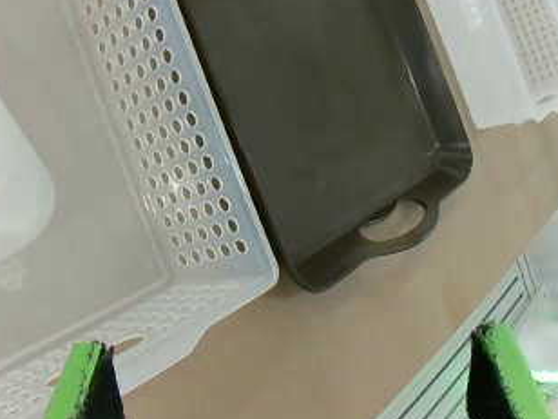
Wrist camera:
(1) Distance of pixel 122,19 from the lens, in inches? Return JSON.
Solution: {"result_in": 13.5}
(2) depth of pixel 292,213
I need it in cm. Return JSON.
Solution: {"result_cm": 46.0}
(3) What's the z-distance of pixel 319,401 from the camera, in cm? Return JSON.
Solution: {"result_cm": 45.5}
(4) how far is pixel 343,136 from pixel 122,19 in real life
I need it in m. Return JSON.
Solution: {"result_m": 0.226}
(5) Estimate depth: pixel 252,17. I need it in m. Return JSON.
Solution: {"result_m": 0.466}
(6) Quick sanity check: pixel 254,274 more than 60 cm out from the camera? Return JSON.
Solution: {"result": false}
